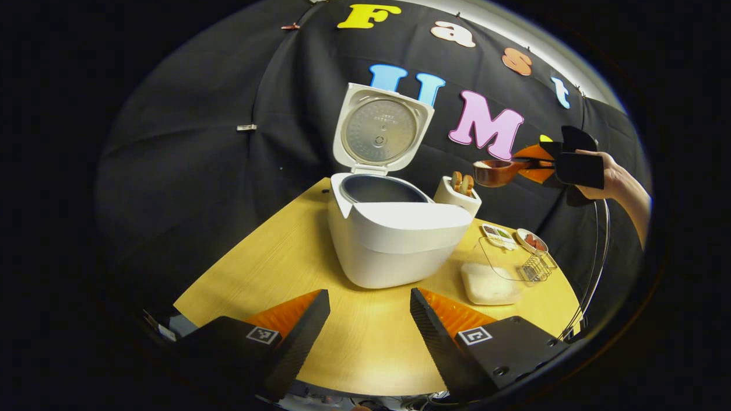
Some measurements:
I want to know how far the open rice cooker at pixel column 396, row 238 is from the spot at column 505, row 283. 40.0 cm.
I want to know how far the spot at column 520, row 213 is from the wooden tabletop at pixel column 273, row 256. 115.3 cm.
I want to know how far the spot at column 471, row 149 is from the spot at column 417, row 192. 48.4 cm.
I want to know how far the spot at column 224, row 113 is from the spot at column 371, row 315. 89.4 cm.
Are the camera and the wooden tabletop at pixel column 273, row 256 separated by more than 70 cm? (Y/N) N.
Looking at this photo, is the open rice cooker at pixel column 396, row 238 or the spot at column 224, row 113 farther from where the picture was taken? The spot at column 224, row 113.
